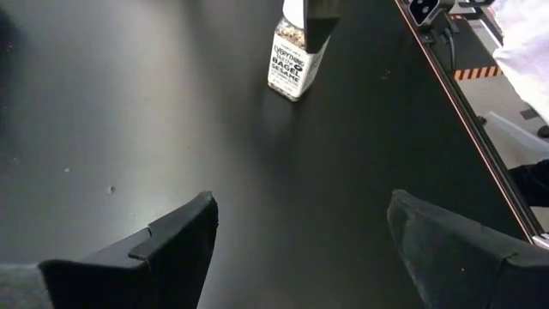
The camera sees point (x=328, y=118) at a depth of twelve inches.
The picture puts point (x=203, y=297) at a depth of nine inches.
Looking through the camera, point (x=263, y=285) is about nine inches away.
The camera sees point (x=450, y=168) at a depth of twelve inches.
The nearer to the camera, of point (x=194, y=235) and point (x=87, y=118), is point (x=194, y=235).
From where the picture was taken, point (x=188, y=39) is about thirteen inches away.
